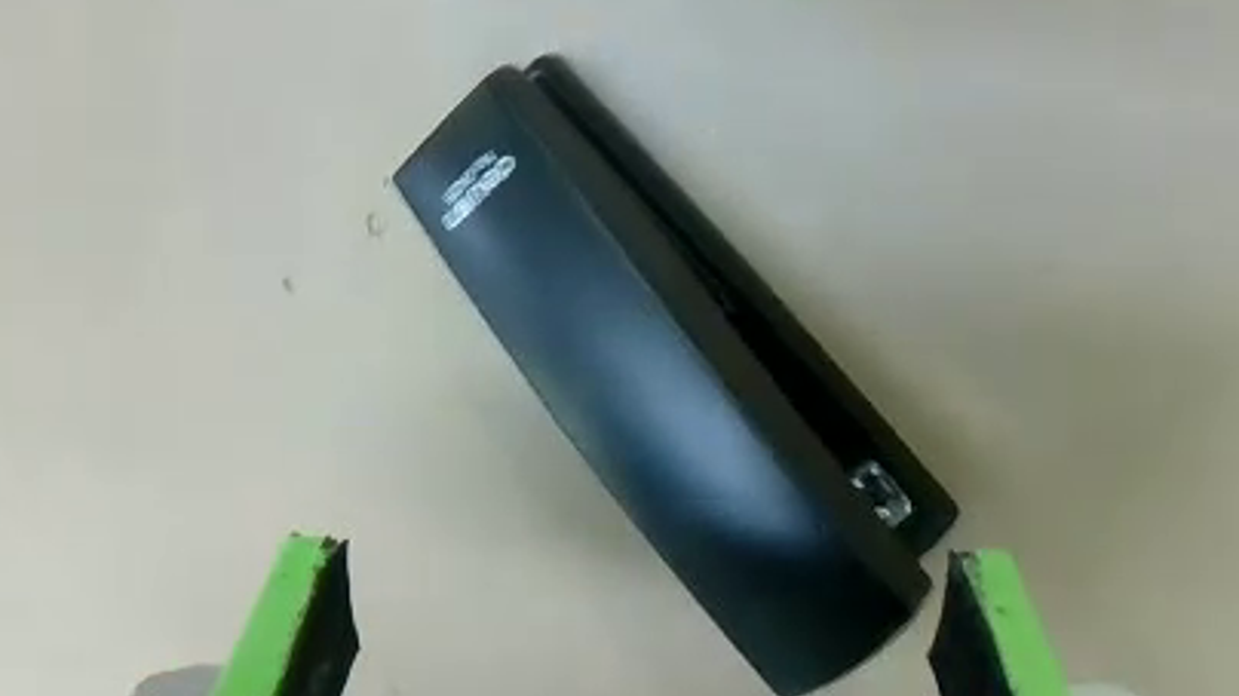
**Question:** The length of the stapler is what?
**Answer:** 10.9 centimetres

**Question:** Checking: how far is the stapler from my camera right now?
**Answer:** 16.4 centimetres

